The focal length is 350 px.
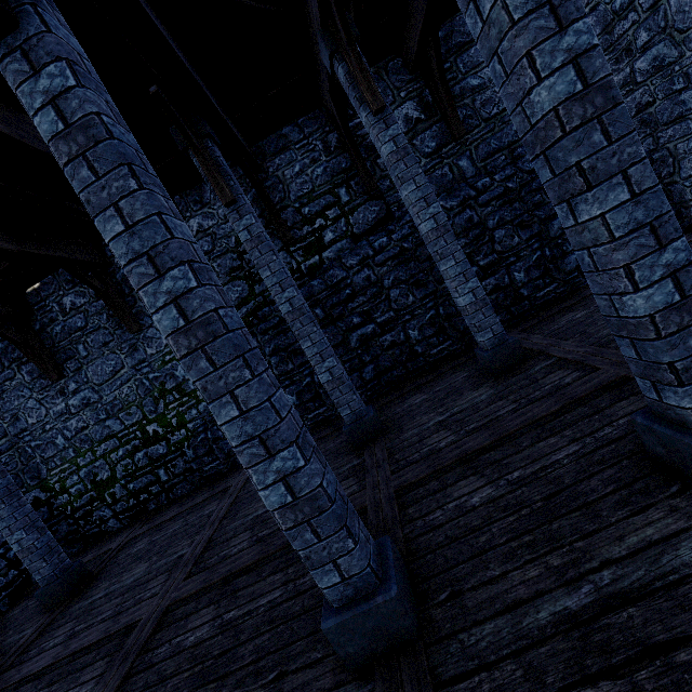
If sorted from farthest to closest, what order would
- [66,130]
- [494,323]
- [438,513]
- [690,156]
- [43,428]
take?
[43,428], [690,156], [494,323], [438,513], [66,130]

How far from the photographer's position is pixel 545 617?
1.90 meters

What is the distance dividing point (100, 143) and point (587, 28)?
102 inches

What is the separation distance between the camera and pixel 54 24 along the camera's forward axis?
1.90 m

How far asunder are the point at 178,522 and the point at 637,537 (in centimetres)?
716

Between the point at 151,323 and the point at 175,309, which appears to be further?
the point at 151,323

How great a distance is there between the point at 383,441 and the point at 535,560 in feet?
9.65

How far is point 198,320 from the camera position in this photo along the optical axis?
199 centimetres

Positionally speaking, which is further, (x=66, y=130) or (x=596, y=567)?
(x=596, y=567)

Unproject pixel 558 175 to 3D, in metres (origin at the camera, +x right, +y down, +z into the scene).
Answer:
(1.21, -0.97, 1.97)

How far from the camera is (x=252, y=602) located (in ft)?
10.9

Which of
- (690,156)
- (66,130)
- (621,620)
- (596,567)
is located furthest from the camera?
(690,156)

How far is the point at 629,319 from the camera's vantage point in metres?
2.01

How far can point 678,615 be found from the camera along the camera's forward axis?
1620mm

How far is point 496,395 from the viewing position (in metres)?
4.64

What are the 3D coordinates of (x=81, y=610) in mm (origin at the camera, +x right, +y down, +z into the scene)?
(-4029, 4029, 5273)

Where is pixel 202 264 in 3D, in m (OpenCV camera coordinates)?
(-0.88, -0.50, 2.13)

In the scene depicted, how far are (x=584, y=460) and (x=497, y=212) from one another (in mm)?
5592

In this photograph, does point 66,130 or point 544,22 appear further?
point 66,130

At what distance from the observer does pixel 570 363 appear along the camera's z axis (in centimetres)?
439

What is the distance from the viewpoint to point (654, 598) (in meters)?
1.73

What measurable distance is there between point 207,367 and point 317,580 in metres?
1.50

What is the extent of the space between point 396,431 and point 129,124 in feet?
20.1
